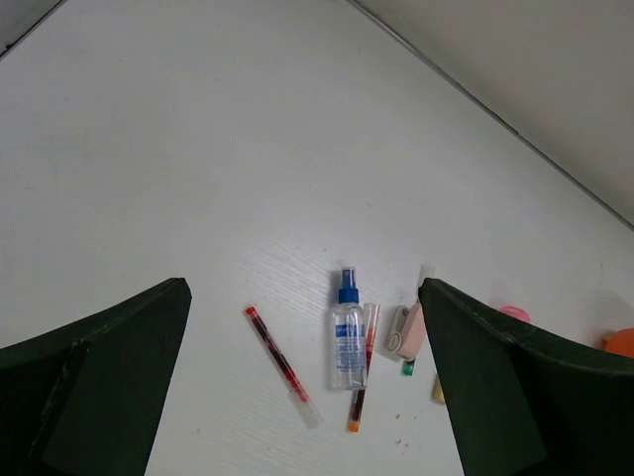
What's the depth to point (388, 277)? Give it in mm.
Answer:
480 millimetres
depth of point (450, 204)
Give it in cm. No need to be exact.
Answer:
55 centimetres
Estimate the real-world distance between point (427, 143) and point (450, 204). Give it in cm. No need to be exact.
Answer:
10 centimetres
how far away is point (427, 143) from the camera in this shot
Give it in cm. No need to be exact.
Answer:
56 centimetres
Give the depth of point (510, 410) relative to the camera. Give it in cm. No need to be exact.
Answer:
8 centimetres
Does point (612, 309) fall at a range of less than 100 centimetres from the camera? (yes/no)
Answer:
yes
